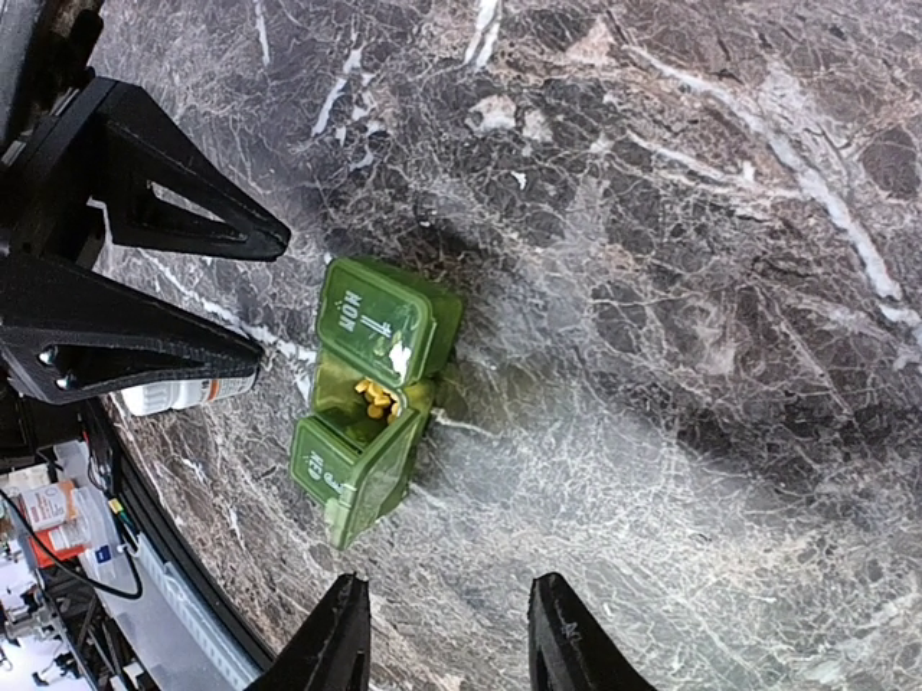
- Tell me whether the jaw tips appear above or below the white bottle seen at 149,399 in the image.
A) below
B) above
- A
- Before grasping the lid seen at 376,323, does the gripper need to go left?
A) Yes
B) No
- A
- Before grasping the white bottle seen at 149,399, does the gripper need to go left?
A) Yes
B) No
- A
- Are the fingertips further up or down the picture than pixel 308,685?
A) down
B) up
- B
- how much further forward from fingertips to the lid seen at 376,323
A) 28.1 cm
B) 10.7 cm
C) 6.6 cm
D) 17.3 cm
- C
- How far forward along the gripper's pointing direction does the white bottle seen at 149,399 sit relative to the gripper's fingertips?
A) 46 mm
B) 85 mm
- B
